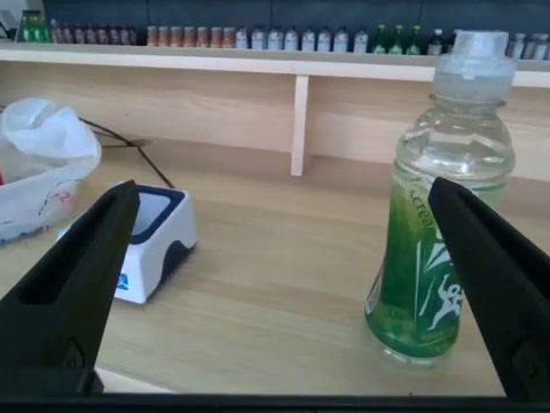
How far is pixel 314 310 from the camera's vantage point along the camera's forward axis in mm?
352

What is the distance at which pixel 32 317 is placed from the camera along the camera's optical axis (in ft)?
0.23

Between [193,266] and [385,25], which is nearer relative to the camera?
[193,266]

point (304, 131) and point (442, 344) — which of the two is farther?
point (304, 131)

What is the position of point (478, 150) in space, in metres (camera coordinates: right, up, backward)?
(0.104, 0.029, -0.196)

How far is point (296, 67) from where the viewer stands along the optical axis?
1.753ft

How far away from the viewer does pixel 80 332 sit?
0.08m

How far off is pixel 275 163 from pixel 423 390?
434 mm

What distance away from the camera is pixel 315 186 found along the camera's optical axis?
0.57 meters

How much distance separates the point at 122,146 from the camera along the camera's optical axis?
714 mm

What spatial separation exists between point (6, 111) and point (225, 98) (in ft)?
1.12

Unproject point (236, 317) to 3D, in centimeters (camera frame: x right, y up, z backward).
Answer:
(-3.5, -10.1, -34.1)

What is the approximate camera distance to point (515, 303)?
0.08 meters

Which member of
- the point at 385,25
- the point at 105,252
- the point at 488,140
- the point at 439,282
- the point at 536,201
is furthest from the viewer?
the point at 385,25

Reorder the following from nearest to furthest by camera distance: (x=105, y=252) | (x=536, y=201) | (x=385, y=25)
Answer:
(x=105, y=252), (x=536, y=201), (x=385, y=25)

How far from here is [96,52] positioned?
625 mm

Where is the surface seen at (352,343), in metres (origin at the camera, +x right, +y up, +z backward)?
(0.065, -0.116, -0.320)

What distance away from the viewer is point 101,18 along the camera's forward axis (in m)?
2.22

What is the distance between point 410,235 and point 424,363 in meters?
0.12

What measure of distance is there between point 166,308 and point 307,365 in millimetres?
140

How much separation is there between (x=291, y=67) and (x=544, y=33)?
1.82 m

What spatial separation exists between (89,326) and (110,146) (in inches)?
27.59

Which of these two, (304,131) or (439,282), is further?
(304,131)
